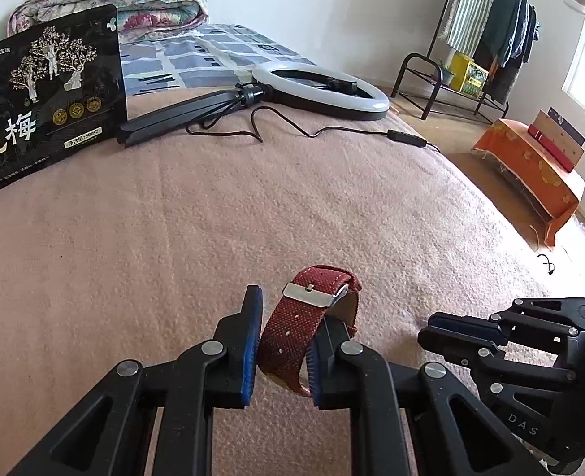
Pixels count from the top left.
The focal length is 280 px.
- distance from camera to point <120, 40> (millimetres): 597
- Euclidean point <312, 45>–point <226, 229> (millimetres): 1660
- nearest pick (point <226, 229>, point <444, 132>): point <226, 229>
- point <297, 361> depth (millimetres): 85
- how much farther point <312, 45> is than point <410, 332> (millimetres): 1210
